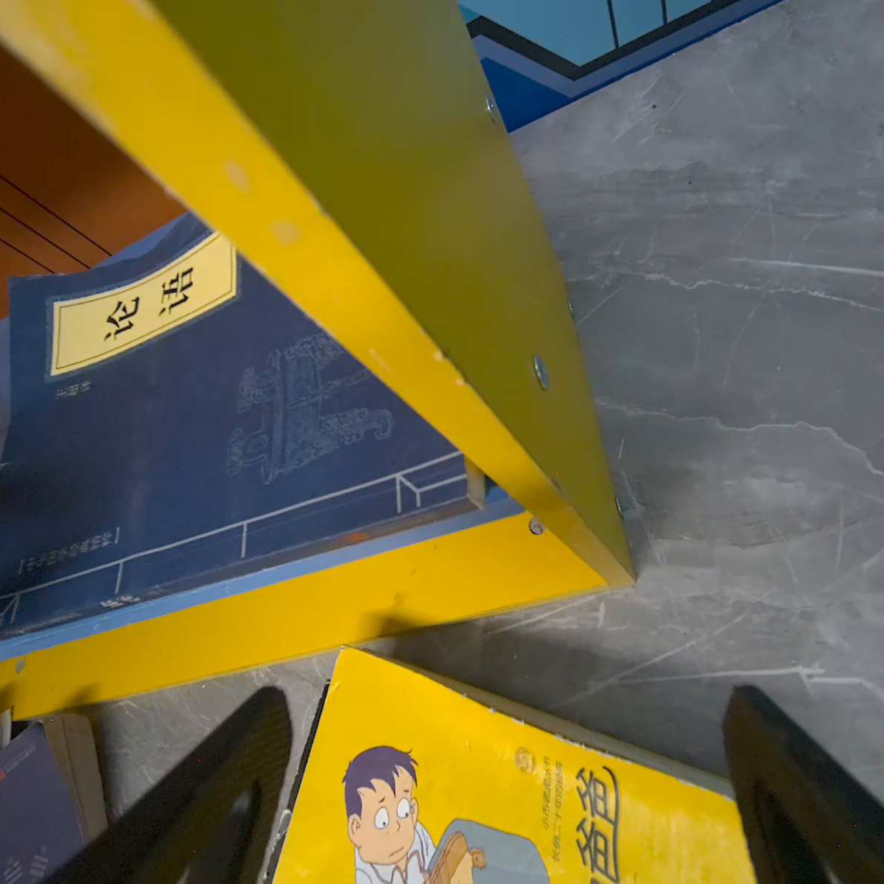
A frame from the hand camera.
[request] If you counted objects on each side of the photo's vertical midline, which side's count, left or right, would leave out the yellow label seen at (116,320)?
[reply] right
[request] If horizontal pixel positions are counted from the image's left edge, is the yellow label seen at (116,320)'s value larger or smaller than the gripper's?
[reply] smaller
